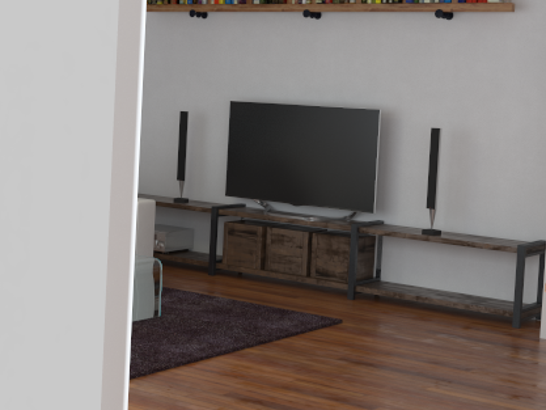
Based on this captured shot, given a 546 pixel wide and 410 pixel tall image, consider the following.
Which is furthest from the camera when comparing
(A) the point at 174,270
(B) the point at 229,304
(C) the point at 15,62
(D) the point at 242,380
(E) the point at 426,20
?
(A) the point at 174,270

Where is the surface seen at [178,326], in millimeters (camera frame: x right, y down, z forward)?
(-530, 682, 6521)

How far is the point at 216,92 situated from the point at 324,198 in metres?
1.31

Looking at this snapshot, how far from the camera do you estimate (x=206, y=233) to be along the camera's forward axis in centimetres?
892

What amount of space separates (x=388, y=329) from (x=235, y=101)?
92.2 inches

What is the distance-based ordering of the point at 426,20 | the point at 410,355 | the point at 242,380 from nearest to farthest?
the point at 242,380 → the point at 410,355 → the point at 426,20

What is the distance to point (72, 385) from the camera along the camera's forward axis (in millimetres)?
2979

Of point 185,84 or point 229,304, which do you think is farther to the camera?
point 185,84

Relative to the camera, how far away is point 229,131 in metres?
8.51

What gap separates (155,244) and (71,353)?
18.9 feet

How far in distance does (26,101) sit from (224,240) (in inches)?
214

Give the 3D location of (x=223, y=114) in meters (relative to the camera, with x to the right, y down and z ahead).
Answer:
(-0.38, -0.68, 8.77)

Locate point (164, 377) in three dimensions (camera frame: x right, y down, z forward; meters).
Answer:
(-0.51, 0.81, 5.46)

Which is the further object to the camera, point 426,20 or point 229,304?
point 426,20

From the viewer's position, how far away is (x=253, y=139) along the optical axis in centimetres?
840

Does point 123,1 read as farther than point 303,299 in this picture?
No

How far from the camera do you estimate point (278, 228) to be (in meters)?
8.19

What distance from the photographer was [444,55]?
25.5 feet

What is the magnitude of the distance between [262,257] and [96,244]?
5382 mm

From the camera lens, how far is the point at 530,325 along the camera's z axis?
288 inches

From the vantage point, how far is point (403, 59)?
793 cm

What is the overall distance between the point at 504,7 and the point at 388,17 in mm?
904

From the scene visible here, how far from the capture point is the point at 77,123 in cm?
292
